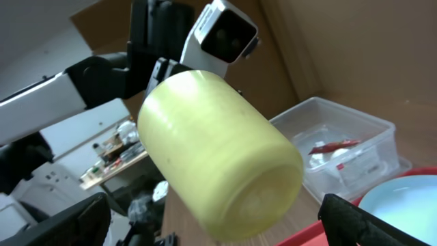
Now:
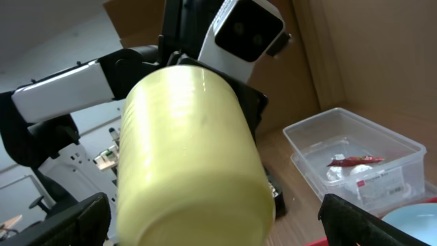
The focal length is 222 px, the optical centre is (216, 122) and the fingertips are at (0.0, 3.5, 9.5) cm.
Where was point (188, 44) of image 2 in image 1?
[156, 48]
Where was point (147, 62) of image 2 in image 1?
[117, 68]
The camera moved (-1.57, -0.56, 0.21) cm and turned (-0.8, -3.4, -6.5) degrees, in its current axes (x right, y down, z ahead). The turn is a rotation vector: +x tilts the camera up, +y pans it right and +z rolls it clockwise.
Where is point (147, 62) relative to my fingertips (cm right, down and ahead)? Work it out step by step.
In image 1: (117, 68)
Lens distortion: small
Corrected for the turn = (117, 68) rotated by (0.8, 3.4, 6.5) degrees = (139, 56)
Parallax in x = 139 − 147 = -8 px, too small to triangulate
Depth by eye ≈ 26.2 cm
Right of the camera = (x − centre x) × depth / focal length = (147 − 216) × 26.2 / 222 = -8.1 cm
Down from the camera = (y − centre y) × depth / focal length = (62 − 122) × 26.2 / 222 = -7.1 cm
From the fingertips = (right, down, depth) − fingertips = (-8.1, -7.1, 26.2) − (0.0, 3.5, 9.5) = (-8.1, -10.6, 16.7) cm
Would the fingertips close on that exact spot? no
